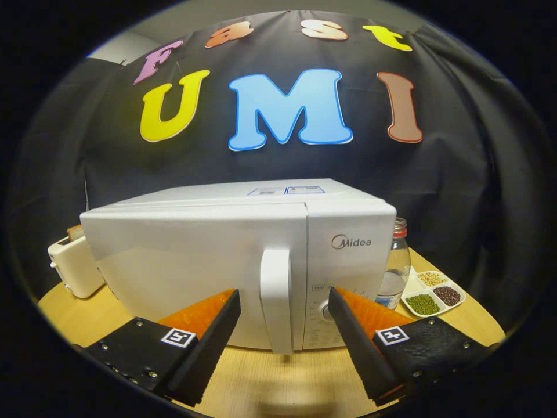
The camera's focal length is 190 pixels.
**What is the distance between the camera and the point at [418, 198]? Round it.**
18 inches

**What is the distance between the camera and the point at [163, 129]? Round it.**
20 inches

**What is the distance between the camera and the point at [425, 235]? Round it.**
19 inches

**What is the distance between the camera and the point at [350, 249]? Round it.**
5 inches

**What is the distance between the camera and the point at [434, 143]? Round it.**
16 inches

